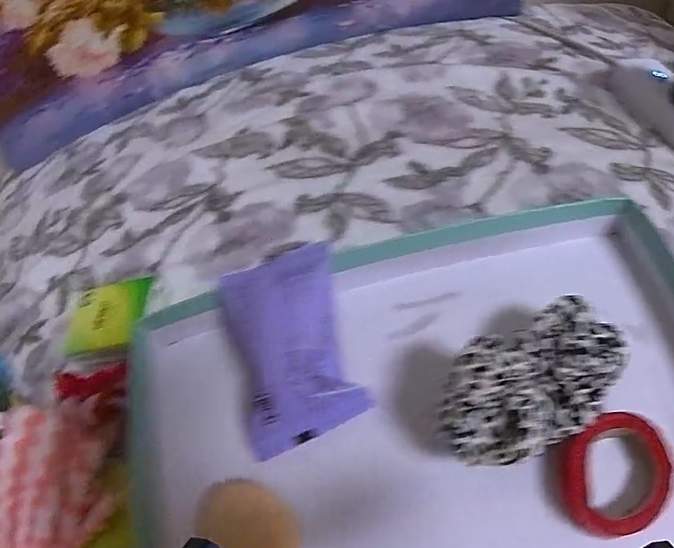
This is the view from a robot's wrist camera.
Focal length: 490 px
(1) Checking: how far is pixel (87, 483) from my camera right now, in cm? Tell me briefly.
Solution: 22.5 centimetres, roughly.
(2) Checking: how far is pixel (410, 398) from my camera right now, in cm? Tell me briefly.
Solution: 23.1 centimetres, roughly.
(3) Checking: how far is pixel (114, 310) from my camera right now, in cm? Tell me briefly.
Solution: 28.6 centimetres, roughly.
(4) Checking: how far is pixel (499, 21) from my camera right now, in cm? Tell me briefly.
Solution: 45.7 centimetres, roughly.
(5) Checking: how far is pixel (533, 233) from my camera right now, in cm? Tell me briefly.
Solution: 26.2 centimetres, roughly.
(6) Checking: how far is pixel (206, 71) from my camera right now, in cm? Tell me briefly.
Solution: 47.9 centimetres, roughly.
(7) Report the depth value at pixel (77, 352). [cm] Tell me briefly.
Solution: Depth: 27.8 centimetres.
